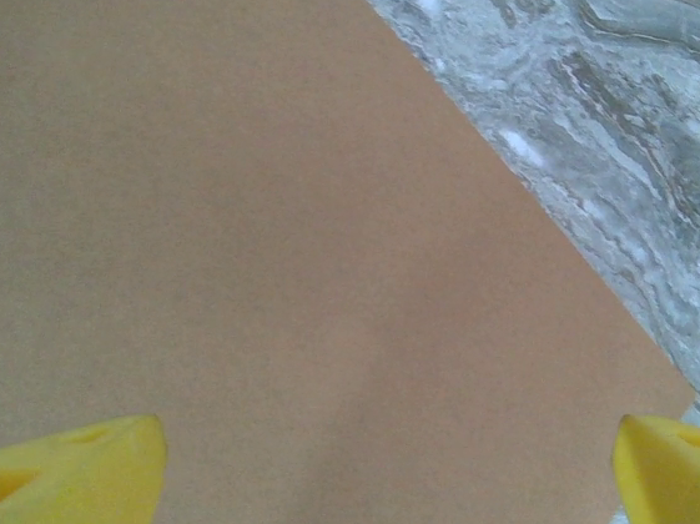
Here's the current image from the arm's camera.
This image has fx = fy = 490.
How far must I translate sideways so my jaws align with the brown board located at x=288, y=210?
[A] 1.9 inches to the right [B] 1.9 inches to the left
B
How far forward of the tool tip is the brown board located at x=288, y=210, along the tool axis?
[A] 6.3 inches [B] 3.4 inches
A
